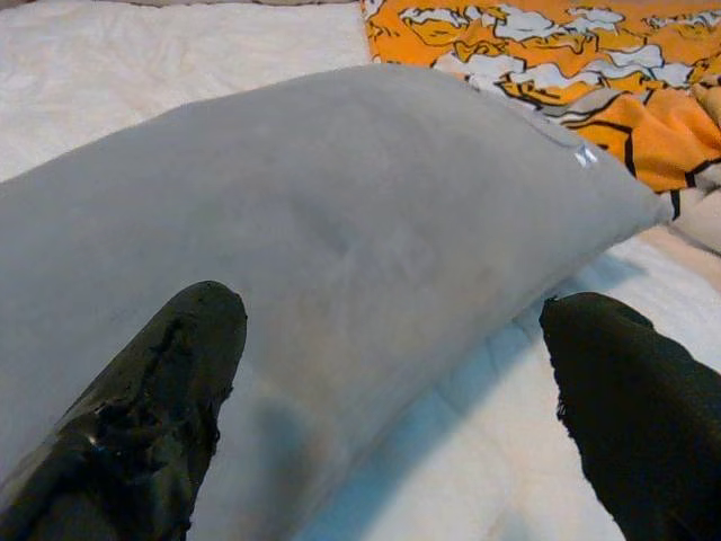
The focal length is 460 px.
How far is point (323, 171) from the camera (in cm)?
18.8
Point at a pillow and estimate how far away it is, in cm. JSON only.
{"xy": [337, 227], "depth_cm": 17.6}
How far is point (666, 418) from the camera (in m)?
0.065
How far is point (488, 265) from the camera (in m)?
0.210
